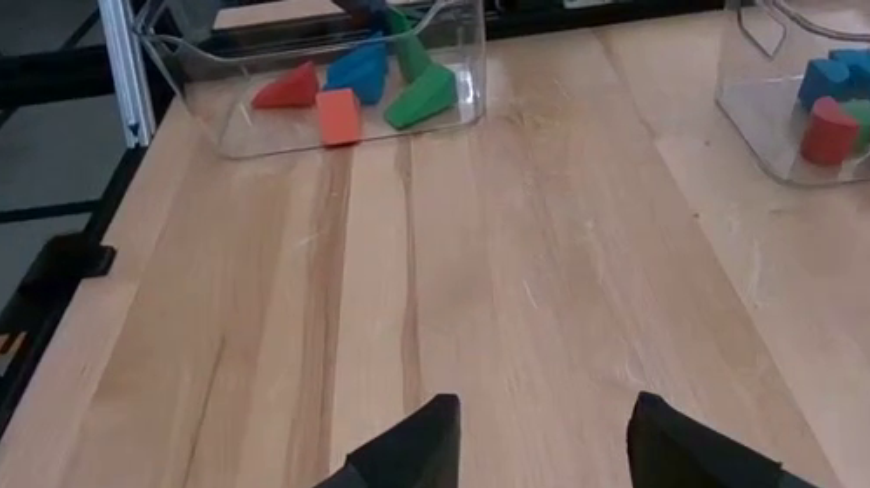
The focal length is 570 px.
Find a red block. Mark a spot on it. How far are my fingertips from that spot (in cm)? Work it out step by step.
Where the fingertips would meet: at (551, 412), depth ≈ 10.9 cm
Red block: at (832, 129), depth ≈ 38.0 cm
Ahead = object depth - fingertip depth = 38.0 - 10.9 = 27.1 cm
Right of the fingertips ≈ 21.7 cm
Down from the fingertips ≈ -14.5 cm
Distance = √(ahead² + right² + down²) = √(27.1² + 21.7² + (-14.5)²) = 37.6 cm
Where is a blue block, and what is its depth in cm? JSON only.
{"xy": [829, 72], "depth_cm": 41.2}
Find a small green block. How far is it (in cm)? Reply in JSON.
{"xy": [860, 110], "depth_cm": 38.9}
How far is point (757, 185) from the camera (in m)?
0.389
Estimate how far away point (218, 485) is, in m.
0.276
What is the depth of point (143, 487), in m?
0.279
